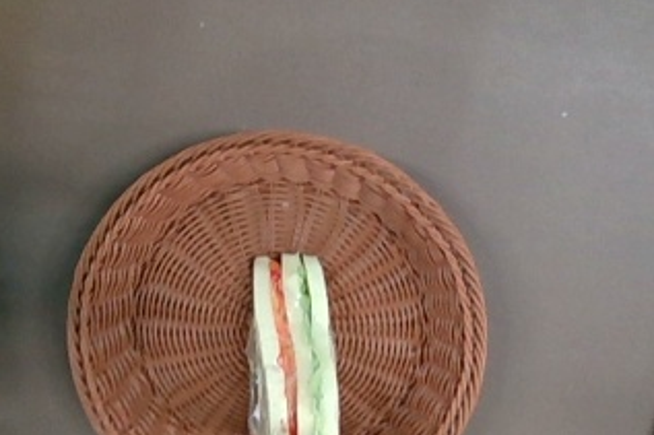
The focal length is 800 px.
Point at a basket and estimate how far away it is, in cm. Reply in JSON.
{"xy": [141, 376], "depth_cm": 60.8}
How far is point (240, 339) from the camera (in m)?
0.602
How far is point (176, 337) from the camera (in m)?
0.605
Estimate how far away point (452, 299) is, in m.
0.556
